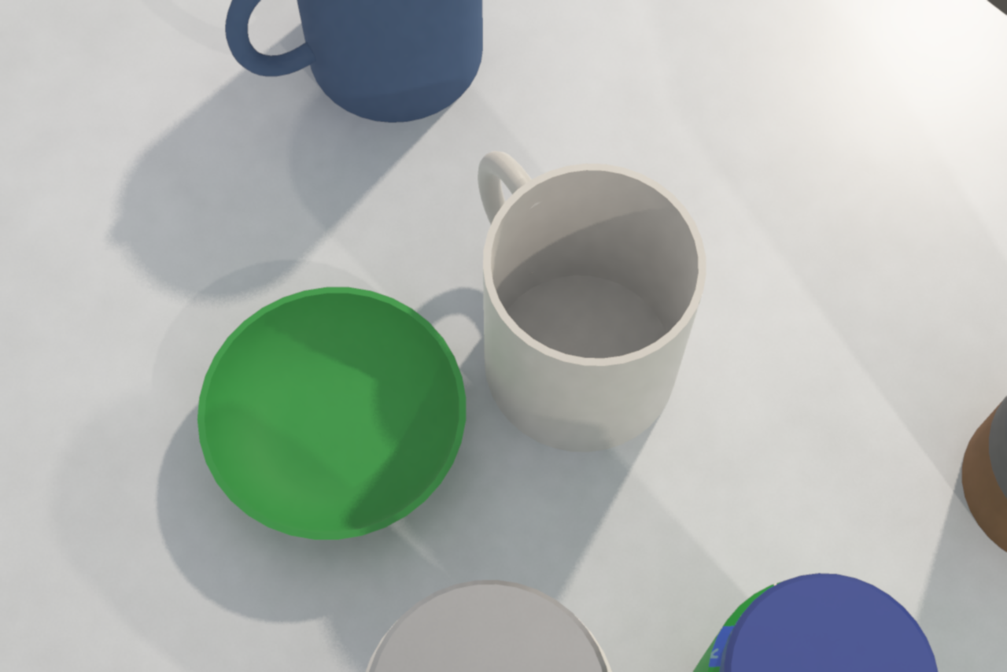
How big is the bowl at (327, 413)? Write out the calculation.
True size ≈ 11.3 cm
Opposite edges: (197, 413), (465, 413)
Apparent size = 465 − 197 = 268 px
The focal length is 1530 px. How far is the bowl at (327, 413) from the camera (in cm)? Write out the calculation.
Distance = focal length × true size ÷ apparent size = 1530 × 11.3 ÷ 268 = 64.5 cm
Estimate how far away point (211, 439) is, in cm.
64.6
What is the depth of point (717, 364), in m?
0.686
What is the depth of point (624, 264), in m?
0.676
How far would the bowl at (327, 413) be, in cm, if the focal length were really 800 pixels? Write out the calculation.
Distance = focal length × true size ÷ apparent size = 800 × 11.3 ÷ 268 = 33.7 cm
